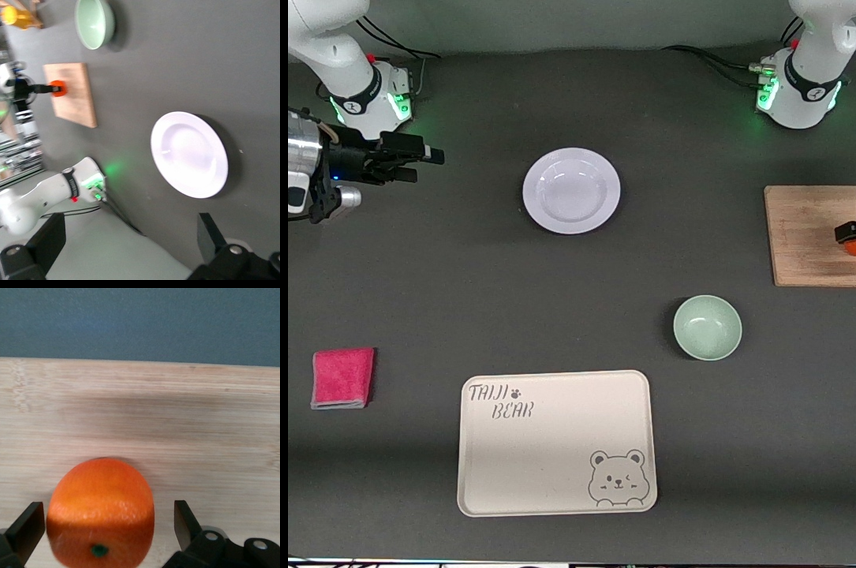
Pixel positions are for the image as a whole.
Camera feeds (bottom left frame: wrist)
- camera-to-orange at (101, 512) distance (millimeters): 118
- deeper of the surface at (208, 463) and the surface at (130, 558): surface at (208, 463)
- the surface at (256, 385) camera distance (millimeters): 149
- the surface at (20, 443)/the surface at (237, 546) farther from lens: surface at (20, 443)
- estimated depth of the surface at (100, 438) (millimeters): 156
